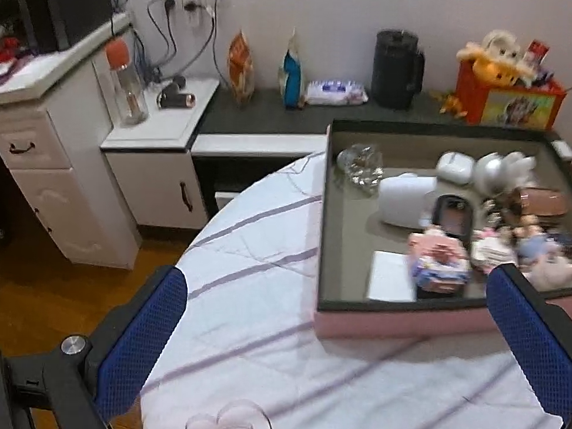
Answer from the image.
Which has the lower depth value, the white desk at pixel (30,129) or the round striped table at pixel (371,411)?
The round striped table.
Length of the black jug (longest side)?
25.1 centimetres.
Find the true width of the black jug.
15.5 centimetres.
The pink-sided tray or the orange toy box, farther from camera?
The orange toy box.
